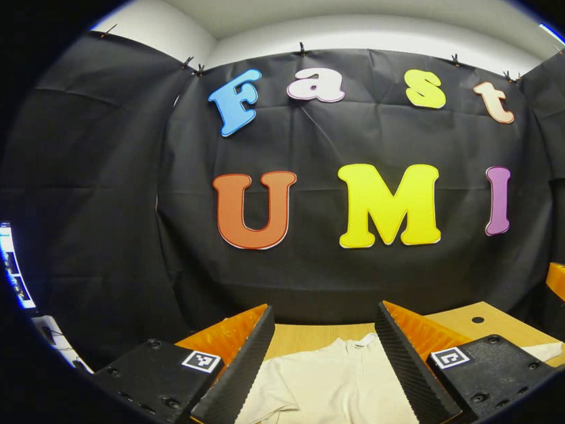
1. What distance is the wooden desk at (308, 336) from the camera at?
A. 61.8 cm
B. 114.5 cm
A.
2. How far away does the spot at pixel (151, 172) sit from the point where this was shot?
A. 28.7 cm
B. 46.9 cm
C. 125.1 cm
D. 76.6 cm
D.
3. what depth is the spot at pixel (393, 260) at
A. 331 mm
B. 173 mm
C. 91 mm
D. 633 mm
D.
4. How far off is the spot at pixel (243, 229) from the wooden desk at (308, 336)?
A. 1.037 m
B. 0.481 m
B.
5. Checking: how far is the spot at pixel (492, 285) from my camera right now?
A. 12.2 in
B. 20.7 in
B.
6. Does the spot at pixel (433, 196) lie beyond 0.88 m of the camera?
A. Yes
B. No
B.
